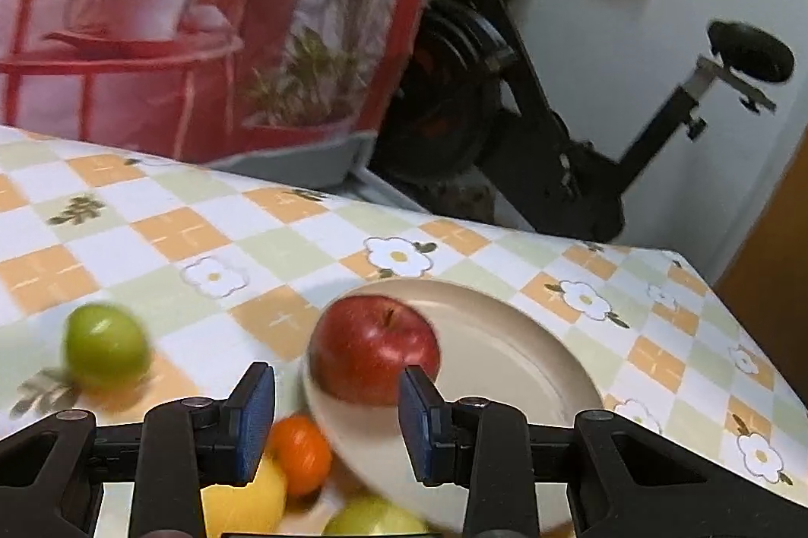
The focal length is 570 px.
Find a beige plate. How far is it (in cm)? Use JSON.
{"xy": [498, 355], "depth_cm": 37.6}
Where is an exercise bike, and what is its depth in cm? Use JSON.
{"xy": [448, 121], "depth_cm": 140.8}
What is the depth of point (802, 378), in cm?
70.2
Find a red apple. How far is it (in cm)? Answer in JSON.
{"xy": [363, 341], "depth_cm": 28.4}
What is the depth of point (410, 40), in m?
1.295
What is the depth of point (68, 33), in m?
0.715
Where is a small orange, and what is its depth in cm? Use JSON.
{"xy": [299, 447], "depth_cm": 24.8}
